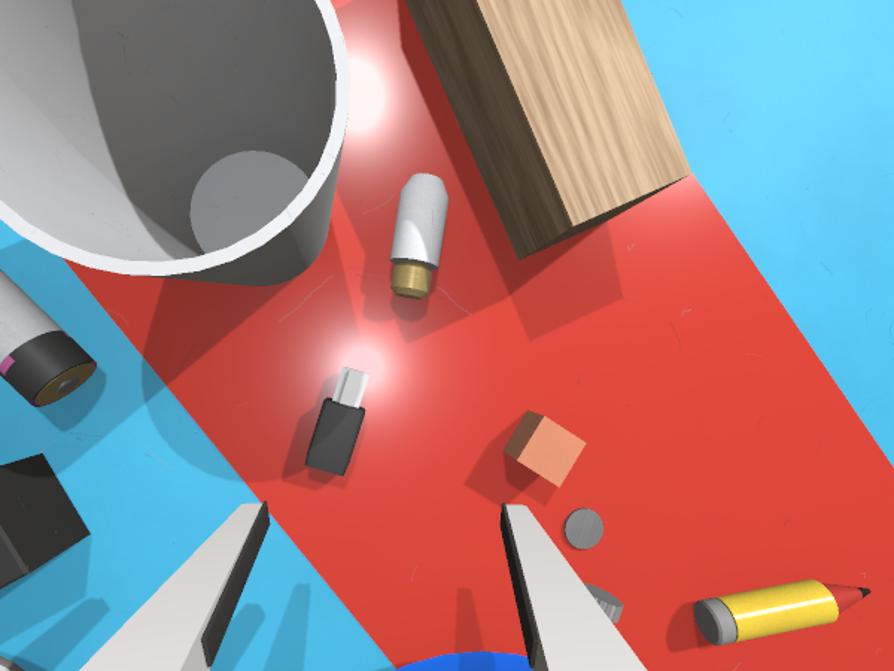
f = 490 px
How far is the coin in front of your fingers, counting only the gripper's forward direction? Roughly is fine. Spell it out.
seventy-six millimetres

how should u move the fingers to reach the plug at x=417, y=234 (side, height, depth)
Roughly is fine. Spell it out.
right by eight millimetres, then up by fifty-seven millimetres, then forward by ninety-nine millimetres

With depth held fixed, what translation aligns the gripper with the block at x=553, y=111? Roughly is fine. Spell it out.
right by fifty-four millimetres, then up by one hundred millimetres

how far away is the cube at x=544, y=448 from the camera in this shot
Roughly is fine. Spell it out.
two hundred four millimetres

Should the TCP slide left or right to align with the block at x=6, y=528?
left

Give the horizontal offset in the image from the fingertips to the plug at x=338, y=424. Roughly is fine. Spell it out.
left by twenty-five millimetres

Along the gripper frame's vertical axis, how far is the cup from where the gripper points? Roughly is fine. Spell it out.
up by ninety-four millimetres

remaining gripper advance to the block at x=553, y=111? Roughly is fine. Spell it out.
eighty millimetres

